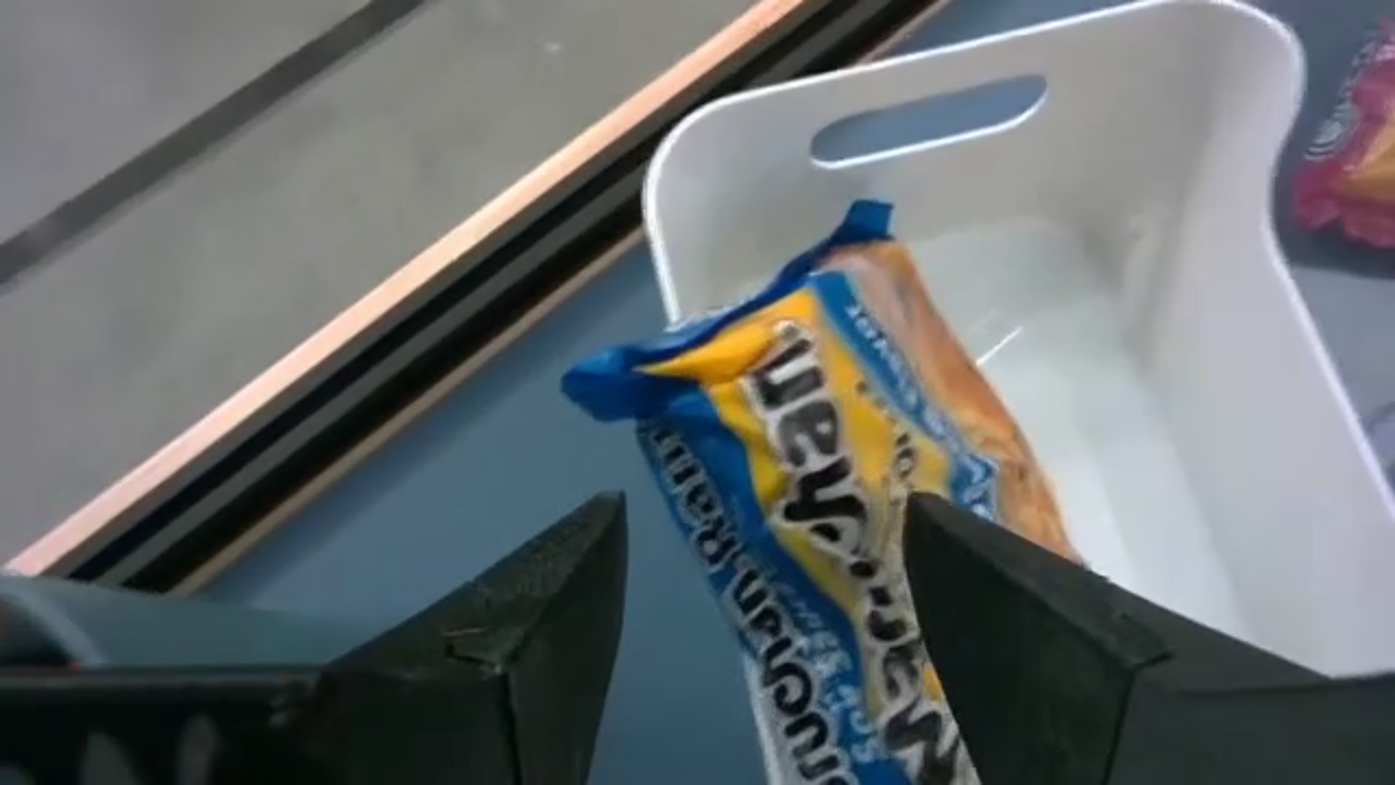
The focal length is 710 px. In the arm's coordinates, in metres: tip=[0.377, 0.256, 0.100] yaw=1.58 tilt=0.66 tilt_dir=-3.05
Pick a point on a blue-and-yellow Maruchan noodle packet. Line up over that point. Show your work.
Blue-and-yellow Maruchan noodle packet: pixel (859, 491)
Going straight down, the gripper lands at: (768, 528)
Error right in the image ≈ 0.015 m
Error up in the image ≈ 0.006 m
Image right, in the arm's axes = (cos(yaw), sin(yaw)) = (cos(1.58), sin(1.58)) = (-0.009, 1.000)
Image up, in the arm's axes = (-sin(yaw), cos(yaw)) = (-1.000, -0.009)
Move = error right × image right + error up × image up = 0.015 × (-0.009, 1.000) + 0.006 × (-1.000, -0.009) = (-0.006, 0.015) m
Target = tip + move = (0.377, 0.256) + (-0.006, 0.015) = (0.371, 0.271) m
Distance to move = √((-0.006)² + 0.015²) = 0.016 m
Lined up before moving (within 0.02 m)? 0.016 < 0.02, so yes
